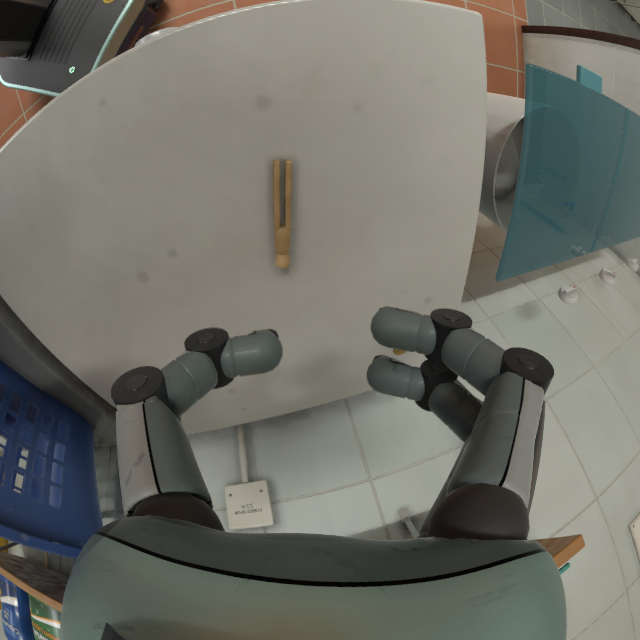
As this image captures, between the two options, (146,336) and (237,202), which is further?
(146,336)

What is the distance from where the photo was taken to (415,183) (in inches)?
9.47

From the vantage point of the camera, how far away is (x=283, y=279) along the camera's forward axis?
29.0 centimetres

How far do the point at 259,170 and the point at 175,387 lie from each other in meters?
0.19

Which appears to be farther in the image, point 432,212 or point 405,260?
point 405,260

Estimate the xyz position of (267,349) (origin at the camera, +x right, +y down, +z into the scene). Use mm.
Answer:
(-20, 11, 105)

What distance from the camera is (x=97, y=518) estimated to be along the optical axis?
0.937ft

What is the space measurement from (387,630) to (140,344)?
0.37 meters

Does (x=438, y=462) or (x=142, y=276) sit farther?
(x=438, y=462)

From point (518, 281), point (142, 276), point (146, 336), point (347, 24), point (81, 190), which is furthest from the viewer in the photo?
point (518, 281)

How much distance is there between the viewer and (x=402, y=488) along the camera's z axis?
0.41m

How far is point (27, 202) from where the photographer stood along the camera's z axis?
14.5 centimetres

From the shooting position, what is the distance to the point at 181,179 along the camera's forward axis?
193 mm

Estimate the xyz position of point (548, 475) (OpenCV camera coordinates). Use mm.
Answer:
(421, 286, 341)

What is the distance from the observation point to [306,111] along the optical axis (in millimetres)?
178

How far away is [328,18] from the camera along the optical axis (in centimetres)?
12.2

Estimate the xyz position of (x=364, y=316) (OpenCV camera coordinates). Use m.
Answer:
(0.057, -0.004, 0.357)

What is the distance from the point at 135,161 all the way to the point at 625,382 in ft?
3.20

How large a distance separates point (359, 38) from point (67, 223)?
299 millimetres

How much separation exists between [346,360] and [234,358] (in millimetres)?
325

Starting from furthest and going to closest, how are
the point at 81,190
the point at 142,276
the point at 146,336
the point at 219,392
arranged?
the point at 219,392 > the point at 146,336 > the point at 142,276 > the point at 81,190

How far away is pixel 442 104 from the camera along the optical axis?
0.606 feet

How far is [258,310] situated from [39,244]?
0.863 feet
